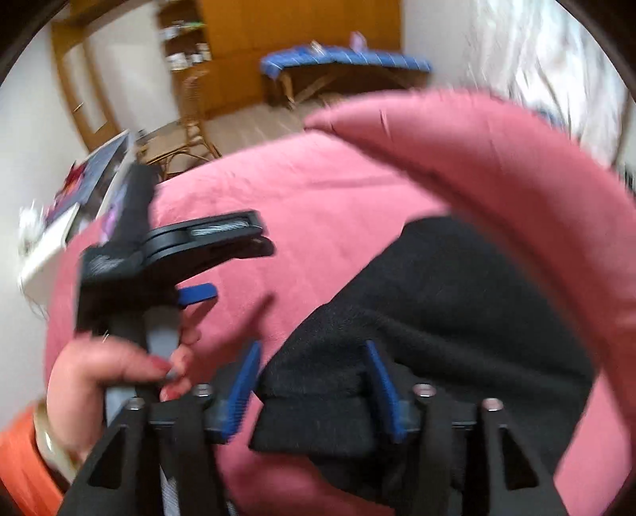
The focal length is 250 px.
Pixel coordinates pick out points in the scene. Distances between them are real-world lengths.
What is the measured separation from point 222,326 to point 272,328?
56 mm

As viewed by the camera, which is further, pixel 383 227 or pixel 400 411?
pixel 383 227

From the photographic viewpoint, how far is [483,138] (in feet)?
0.876

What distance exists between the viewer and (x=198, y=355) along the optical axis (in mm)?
229

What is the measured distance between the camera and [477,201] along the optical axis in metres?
0.342

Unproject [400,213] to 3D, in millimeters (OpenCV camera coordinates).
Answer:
(128, -91, 339)

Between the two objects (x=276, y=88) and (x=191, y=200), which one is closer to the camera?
(x=191, y=200)

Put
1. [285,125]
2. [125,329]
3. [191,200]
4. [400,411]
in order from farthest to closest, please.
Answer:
[285,125] > [191,200] > [125,329] > [400,411]

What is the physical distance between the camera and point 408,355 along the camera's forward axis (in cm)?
14.1

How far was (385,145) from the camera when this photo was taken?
1.457 feet

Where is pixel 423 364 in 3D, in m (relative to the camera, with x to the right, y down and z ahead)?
(0.071, 0.058, 0.141)

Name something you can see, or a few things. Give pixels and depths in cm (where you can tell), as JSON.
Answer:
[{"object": "blue-topped table", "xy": [342, 60]}, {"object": "black pants", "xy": [429, 318]}, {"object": "pink bed cover", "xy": [318, 206], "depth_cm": 36.5}, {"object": "rolled pink duvet", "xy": [497, 159], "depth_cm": 26.1}, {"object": "wicker chair", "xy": [191, 119]}, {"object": "orange sleeve", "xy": [20, 468]}]

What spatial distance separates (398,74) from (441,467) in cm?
329.9

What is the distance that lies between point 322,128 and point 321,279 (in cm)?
45.2

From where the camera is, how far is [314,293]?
27.1 centimetres

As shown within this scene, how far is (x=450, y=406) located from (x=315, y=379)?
66 mm

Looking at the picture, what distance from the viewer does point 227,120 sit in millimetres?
1960

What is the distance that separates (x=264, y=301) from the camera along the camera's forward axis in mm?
269
